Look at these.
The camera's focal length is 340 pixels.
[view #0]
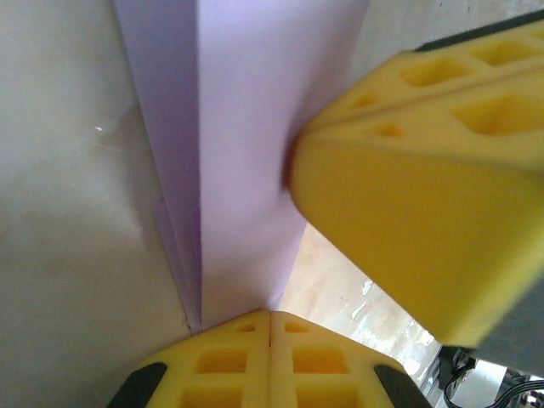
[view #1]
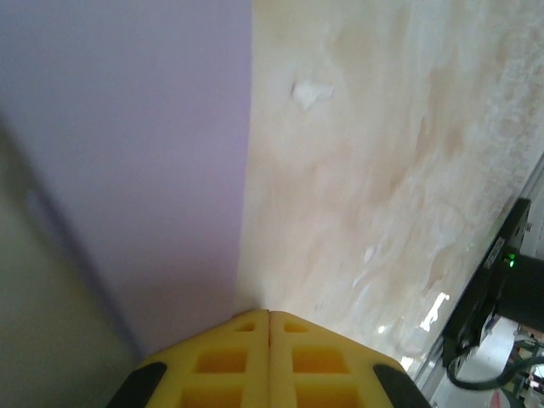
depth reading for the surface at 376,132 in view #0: 5.0 centimeters
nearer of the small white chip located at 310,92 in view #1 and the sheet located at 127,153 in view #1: the sheet
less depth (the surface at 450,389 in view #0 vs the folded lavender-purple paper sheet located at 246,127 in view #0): the folded lavender-purple paper sheet located at 246,127 in view #0
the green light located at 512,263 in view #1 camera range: 29.6 centimeters
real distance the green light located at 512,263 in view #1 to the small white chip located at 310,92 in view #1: 30.7 centimeters
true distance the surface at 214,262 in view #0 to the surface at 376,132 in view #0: 4.1 centimeters
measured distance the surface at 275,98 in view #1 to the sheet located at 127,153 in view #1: 3.7 centimeters
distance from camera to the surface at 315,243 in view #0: 10.4 centimeters
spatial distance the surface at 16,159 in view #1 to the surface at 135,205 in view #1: 1.9 centimeters
